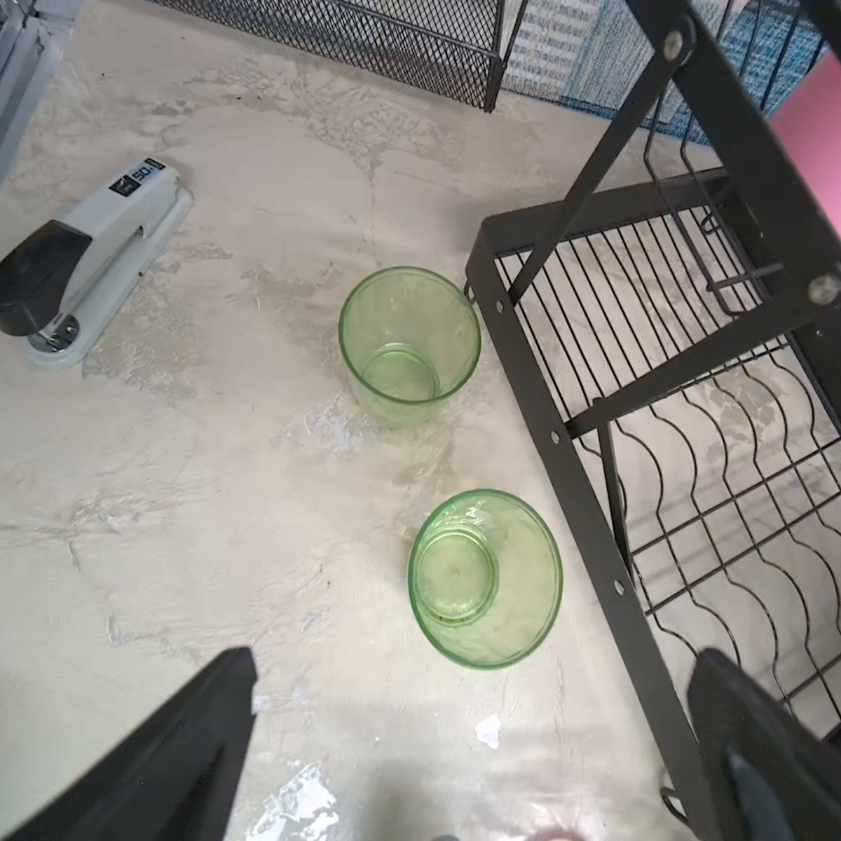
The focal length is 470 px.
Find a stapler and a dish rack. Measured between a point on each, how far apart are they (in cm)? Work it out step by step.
Stapler: at (55, 290), depth ≈ 27.5 cm
Dish rack: at (779, 553), depth ≈ 37.9 cm
Difference across the image ≈ 52.1 cm
Depth difference = 37.9 - 27.5 = 10.4 cm
Total distance = sqrt(difference across the image^2 + depth difference^2) = sqrt(52.1^2 + 10.4^2) = 53.1 cm
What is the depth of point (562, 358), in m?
0.39
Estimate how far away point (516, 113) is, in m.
0.48
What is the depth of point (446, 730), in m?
0.30
